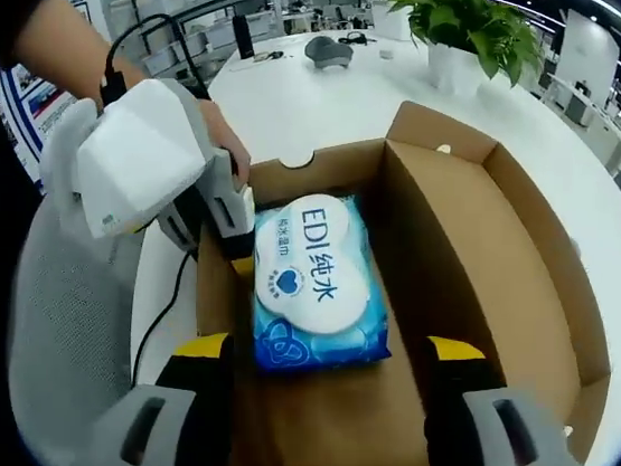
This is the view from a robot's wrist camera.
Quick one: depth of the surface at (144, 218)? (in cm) 8.2cm
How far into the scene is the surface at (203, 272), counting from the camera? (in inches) 5.3in
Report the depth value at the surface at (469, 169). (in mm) 196mm
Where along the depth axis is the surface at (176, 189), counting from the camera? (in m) 0.092m
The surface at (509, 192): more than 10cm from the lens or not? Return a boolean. true
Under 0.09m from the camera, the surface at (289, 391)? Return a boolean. false
